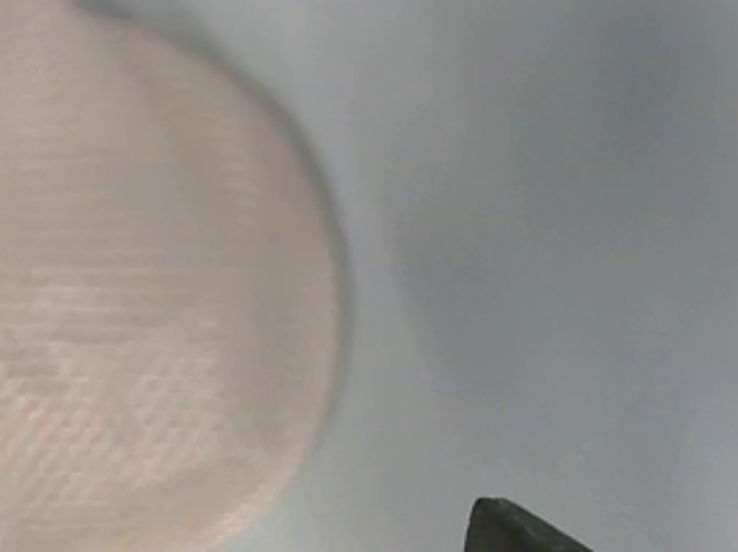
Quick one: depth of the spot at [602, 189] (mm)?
232 millimeters
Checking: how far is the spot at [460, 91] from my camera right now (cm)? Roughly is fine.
24 centimeters
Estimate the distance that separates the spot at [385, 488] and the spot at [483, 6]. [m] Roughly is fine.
0.12 meters
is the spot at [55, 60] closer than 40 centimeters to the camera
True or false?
true
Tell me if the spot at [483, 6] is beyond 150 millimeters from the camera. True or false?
true
